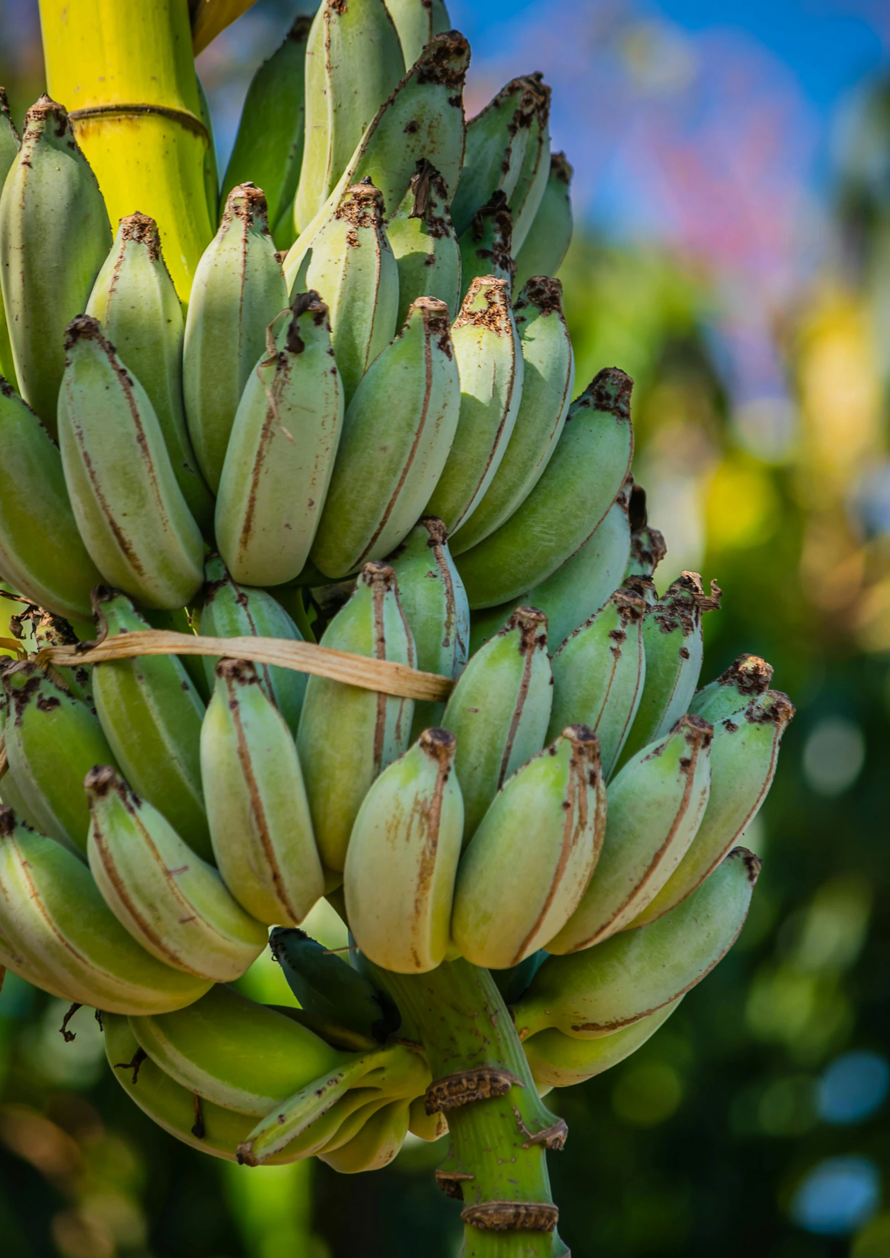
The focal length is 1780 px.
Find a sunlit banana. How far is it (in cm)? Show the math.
Location: (228, 323)
Edge pixels: (213, 489), (251, 184)
Size in pixels = √((251 − 213)² + (489 − 184)²) = 307 px
True size ≈ 11.2 cm
Depth = focal length × true size ÷ size in pixels = 1780 × 11.2 ÷ 307 = 64.9 cm
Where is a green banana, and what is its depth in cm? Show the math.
Location: (150, 342)
Edge pixels: (122, 219), (205, 531)
Size in pixels = √((205 − 122)² + (531 − 219)²) = 323 px
True size ≈ 11.8 cm
Depth = focal length × true size ÷ size in pixels = 1780 × 11.8 ÷ 323 = 65.0 cm
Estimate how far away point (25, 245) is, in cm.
65.0
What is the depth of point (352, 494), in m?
0.639
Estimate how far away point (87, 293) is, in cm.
66.3
